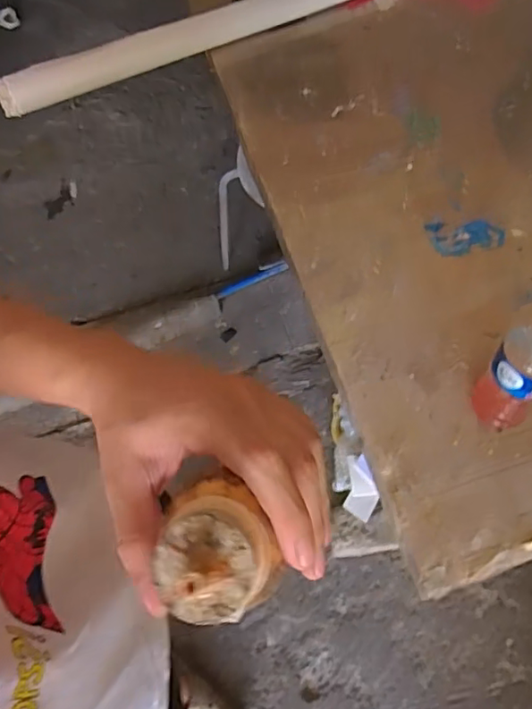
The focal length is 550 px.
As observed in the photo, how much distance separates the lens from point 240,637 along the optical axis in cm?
124.6

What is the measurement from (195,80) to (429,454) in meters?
1.79

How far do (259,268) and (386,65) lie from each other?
2.603ft

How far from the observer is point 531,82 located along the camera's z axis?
0.92 meters

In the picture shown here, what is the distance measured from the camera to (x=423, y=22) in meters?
1.01

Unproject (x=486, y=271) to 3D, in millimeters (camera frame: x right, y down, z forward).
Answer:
(302, -114, 741)

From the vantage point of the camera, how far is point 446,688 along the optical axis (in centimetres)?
118.9

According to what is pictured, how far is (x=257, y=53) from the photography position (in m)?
1.01

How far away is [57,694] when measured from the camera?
0.34m

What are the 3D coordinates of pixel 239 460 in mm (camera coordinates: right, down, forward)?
(-11, 43, 241)

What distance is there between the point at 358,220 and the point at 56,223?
4.702 feet

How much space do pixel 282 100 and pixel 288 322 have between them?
78.6 cm

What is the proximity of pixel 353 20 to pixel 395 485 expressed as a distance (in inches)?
36.09

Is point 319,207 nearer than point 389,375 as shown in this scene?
No

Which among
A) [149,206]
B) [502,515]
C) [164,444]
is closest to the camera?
[164,444]

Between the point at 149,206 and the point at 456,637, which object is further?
the point at 149,206

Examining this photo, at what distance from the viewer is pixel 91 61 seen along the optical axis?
91.4 centimetres

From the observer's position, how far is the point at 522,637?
1220 mm

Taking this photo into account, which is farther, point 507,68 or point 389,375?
point 507,68

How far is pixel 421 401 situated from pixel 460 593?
787mm

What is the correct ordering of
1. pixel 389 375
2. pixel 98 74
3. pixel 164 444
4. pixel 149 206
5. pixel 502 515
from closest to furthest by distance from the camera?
pixel 164 444
pixel 502 515
pixel 389 375
pixel 98 74
pixel 149 206

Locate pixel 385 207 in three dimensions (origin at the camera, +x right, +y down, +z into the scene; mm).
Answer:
(178, -219, 800)

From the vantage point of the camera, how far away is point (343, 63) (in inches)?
37.65
